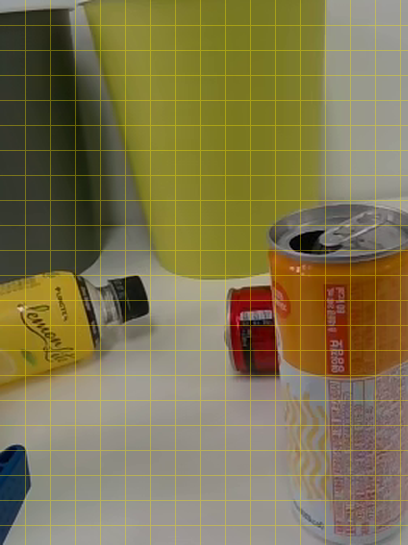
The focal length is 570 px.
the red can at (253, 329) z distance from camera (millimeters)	329
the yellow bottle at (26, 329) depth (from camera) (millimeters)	364
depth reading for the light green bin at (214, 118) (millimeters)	428
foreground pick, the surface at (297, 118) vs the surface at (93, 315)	surface at (93, 315)
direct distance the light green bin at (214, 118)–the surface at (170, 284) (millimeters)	149
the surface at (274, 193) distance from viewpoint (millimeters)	466
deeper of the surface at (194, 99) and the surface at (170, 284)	surface at (170, 284)
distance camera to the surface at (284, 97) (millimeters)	432
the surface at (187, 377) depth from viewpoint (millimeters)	364
